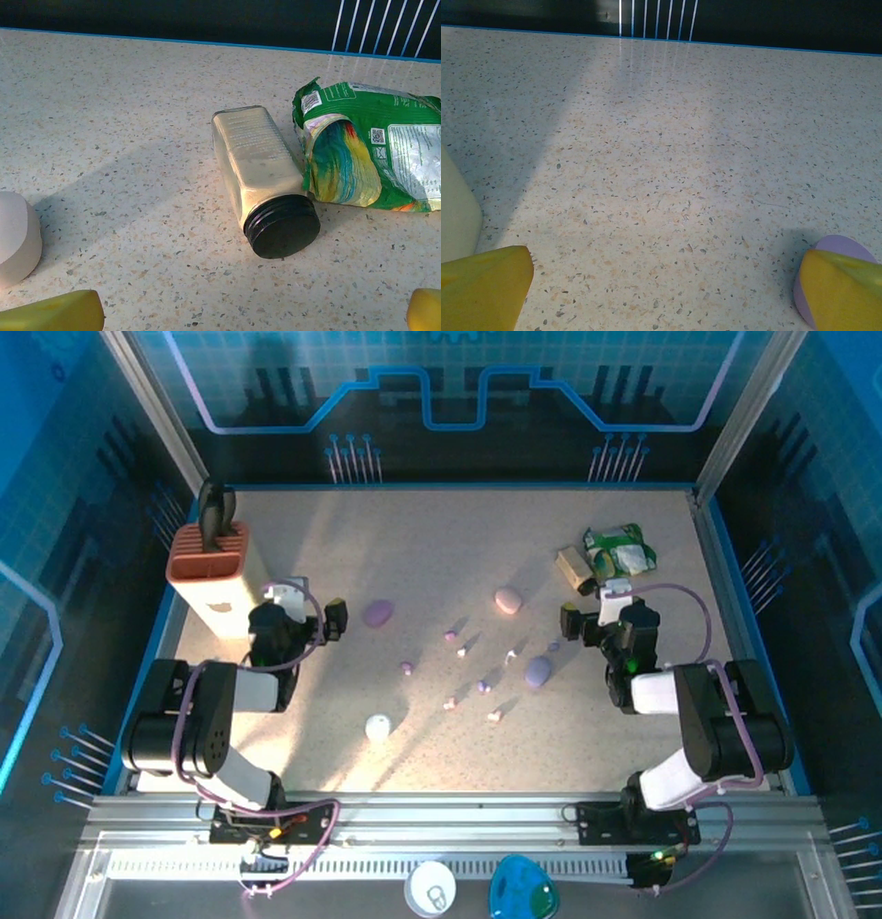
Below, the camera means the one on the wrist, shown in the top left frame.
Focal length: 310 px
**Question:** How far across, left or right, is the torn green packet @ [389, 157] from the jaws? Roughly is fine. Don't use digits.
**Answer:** Right by ninety-nine millimetres

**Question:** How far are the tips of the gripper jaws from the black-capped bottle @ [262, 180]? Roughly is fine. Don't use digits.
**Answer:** Ninety-two millimetres

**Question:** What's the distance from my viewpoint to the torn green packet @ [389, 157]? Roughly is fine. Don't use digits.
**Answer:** Two hundred twenty millimetres

